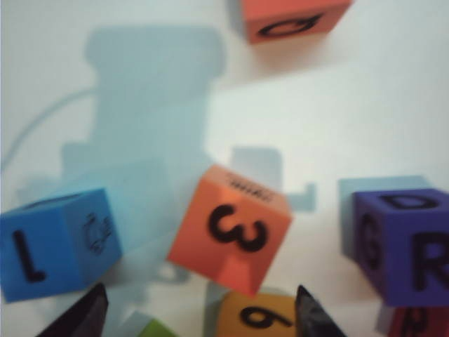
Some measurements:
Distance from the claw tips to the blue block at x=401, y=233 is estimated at 4.3 inches.
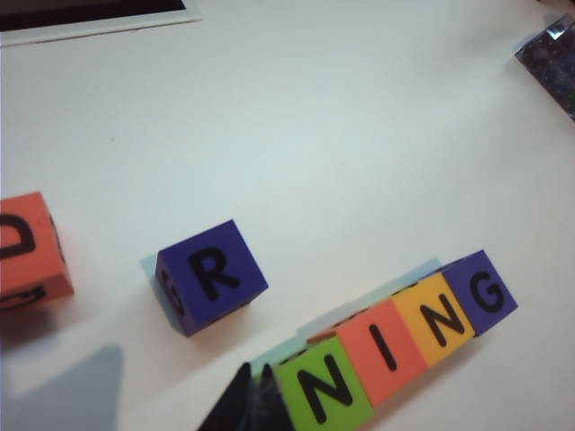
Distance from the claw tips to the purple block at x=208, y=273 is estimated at 6.2 inches.
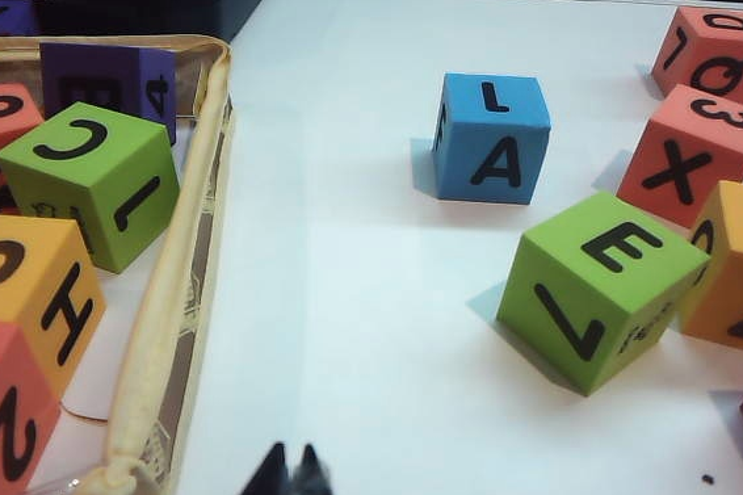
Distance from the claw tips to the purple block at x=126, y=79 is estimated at 9.9 inches.
